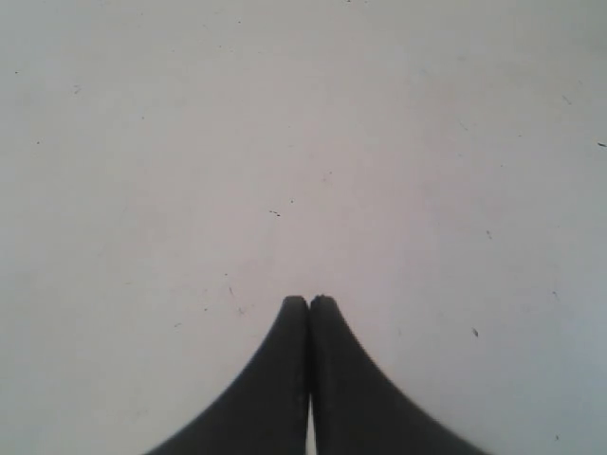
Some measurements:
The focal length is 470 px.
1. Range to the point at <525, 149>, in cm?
About 35.5 cm.
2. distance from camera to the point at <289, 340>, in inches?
About 3.6 in.
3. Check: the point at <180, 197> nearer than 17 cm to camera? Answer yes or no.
No.
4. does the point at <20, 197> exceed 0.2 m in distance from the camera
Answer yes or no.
Yes.
